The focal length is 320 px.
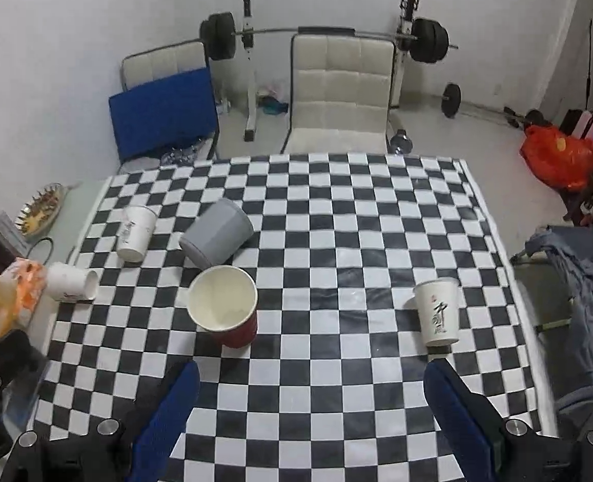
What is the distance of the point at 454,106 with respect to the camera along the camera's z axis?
2.140m

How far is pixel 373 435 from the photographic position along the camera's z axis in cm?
35.3

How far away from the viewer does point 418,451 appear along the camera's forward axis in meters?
0.333

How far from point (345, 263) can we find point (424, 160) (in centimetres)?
36.1

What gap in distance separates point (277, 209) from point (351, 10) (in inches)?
76.29

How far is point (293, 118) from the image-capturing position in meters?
1.254

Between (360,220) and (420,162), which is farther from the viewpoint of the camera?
(420,162)

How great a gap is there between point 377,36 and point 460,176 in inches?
65.29

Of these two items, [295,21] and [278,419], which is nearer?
[278,419]

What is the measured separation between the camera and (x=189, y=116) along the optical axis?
1201 mm

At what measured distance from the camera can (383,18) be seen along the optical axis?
175.3 centimetres

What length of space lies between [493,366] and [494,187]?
5.618 feet

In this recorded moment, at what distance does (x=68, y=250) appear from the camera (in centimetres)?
56.4

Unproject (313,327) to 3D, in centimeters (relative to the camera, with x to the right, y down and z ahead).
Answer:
(2.5, 12.7, 45.4)

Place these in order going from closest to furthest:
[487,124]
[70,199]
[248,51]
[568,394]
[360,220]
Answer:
[360,220] < [70,199] < [568,394] < [248,51] < [487,124]

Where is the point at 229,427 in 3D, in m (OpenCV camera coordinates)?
(-0.093, 0.247, 0.365)

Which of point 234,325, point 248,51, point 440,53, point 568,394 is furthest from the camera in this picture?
point 248,51

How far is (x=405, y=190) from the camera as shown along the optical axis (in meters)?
0.627

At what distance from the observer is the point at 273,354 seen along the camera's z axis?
42.9 centimetres

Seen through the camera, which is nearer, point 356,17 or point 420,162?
point 420,162

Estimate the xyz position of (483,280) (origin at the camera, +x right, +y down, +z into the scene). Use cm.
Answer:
(33.3, 6.3, 49.4)

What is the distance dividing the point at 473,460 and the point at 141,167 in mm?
1371

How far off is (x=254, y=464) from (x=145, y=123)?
50.47 inches
